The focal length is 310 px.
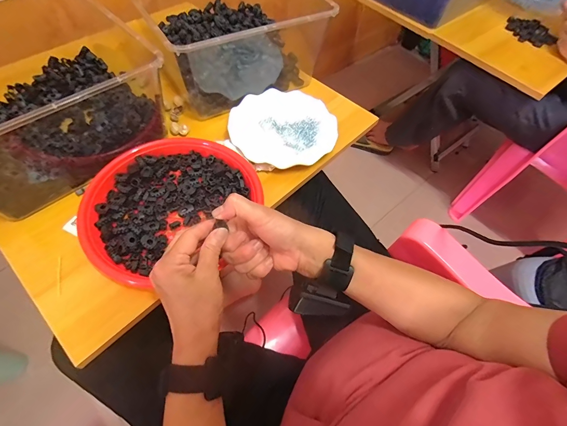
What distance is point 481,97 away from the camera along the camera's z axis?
77.9 centimetres

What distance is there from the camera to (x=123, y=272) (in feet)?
1.223

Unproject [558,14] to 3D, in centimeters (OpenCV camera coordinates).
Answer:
(71.7, -51.8, 79.7)

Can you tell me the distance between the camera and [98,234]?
407 millimetres

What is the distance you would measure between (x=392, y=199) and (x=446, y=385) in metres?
0.926

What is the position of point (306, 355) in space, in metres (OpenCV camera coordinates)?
(0.039, 0.243, 0.522)

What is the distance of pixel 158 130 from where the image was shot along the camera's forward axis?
501 millimetres

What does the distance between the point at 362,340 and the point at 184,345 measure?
0.212 metres

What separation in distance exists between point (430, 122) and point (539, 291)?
673 mm

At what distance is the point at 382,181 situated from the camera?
1138 millimetres

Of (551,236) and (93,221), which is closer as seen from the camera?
(93,221)

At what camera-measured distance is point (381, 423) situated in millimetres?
267

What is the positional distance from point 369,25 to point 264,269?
5.842 ft

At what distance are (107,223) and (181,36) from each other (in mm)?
398

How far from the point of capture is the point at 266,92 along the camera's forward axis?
22.54 inches

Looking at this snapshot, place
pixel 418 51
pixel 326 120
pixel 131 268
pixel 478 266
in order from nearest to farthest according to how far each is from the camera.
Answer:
pixel 131 268 < pixel 478 266 < pixel 326 120 < pixel 418 51

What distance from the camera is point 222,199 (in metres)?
0.456

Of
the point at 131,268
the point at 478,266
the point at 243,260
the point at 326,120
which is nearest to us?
the point at 243,260

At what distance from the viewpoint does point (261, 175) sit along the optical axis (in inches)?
19.29

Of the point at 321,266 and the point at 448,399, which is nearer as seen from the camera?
the point at 448,399

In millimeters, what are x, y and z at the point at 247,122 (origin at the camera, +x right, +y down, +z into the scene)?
(-64, -160, 542)

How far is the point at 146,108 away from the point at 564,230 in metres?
1.663

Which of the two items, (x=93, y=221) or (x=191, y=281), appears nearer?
(x=191, y=281)
